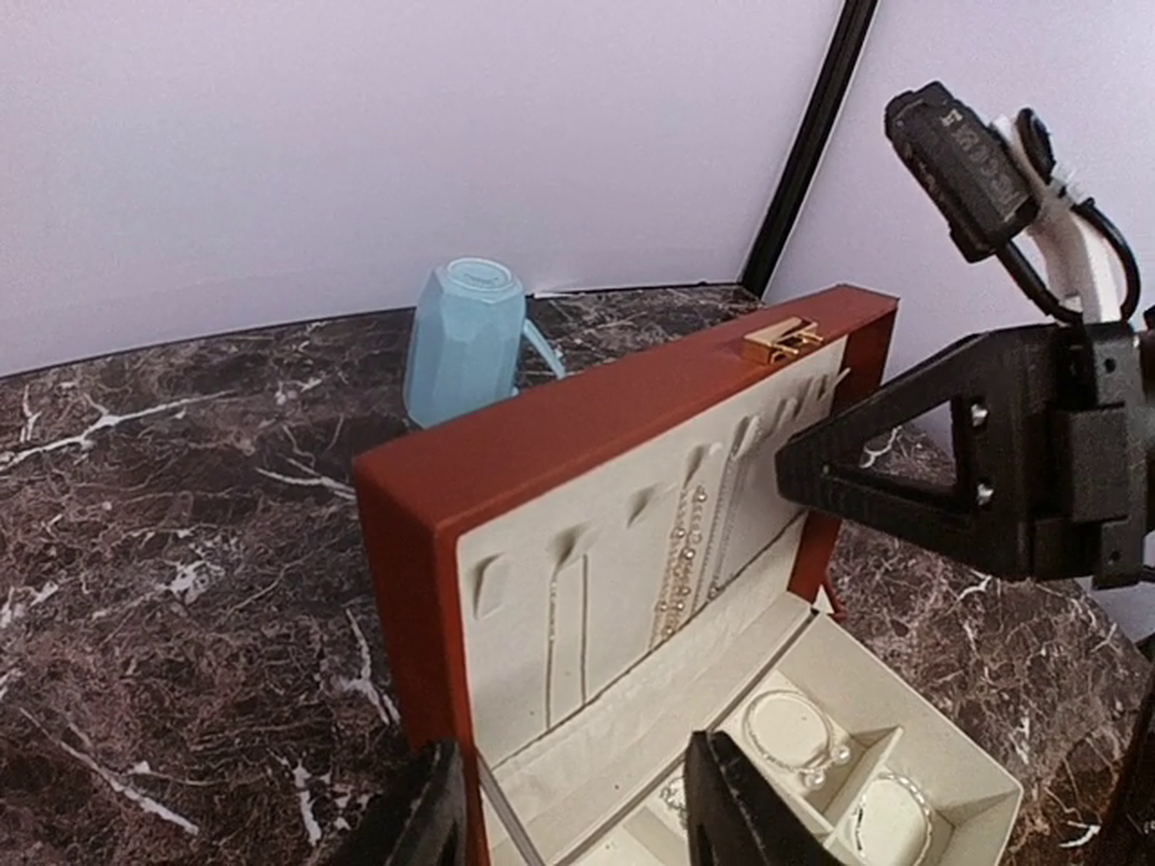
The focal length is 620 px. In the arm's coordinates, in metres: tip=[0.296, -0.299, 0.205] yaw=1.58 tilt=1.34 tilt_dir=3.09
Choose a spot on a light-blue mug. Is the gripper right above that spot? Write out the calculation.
Light-blue mug: pixel (471, 323)
Where the gripper would land: (518, 842)
Gap right in the image: about -0.039 m
Gap up in the image: about 0.308 m
Image right, in the arm's axes = (cos(yaw), sin(yaw)) = (cos(1.58), sin(1.58)) = (-0.009, 1.000)
Image up, in the arm's axes = (-sin(yaw), cos(yaw)) = (-1.000, -0.009)
Move = gap right * image right + gap up * image up = -0.039 * (-0.009, 1.000) + 0.308 * (-1.000, -0.009) = (-0.308, -0.042) m
Target = tip + move = (0.296, -0.299) + (-0.308, -0.042) = (-0.012, -0.341) m
Length of the move = sqrt((-0.308)^2 + (-0.042)^2) = 0.311 m
Lined up (within 0.02 m)? 0.311 >= 0.02, so no
